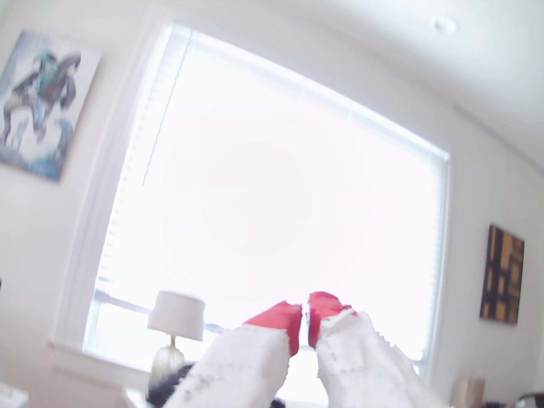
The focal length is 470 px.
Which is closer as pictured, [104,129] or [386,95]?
[104,129]

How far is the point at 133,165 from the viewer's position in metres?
1.802

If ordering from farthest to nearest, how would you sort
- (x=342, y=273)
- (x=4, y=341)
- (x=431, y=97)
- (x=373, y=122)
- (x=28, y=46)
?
(x=431, y=97), (x=373, y=122), (x=342, y=273), (x=28, y=46), (x=4, y=341)

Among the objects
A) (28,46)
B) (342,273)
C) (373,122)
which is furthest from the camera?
(373,122)

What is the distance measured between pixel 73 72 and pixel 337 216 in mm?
1364

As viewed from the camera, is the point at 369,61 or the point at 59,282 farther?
the point at 369,61

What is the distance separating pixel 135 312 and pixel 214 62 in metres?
1.150

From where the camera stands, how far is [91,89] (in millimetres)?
1756

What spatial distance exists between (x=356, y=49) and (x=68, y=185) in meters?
1.627

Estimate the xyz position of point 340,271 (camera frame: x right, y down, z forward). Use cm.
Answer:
(31.7, 30.8, 211.7)

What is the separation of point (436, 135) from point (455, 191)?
0.347m

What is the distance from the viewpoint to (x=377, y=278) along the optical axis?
7.210 ft

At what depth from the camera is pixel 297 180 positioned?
6.925ft

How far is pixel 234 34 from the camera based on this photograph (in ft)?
6.746

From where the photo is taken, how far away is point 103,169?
68.44 inches

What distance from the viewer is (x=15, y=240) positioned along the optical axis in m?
1.542

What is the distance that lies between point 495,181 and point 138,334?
2361 millimetres

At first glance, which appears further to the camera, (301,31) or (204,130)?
(301,31)

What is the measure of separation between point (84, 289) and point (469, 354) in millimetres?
2092

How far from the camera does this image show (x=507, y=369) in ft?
8.297

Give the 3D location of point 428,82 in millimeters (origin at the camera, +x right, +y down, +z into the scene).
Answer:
(928, -723, 2534)

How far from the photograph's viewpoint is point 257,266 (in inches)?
76.91

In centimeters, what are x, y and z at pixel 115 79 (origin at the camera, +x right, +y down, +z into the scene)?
(-65.3, -52.9, 180.3)
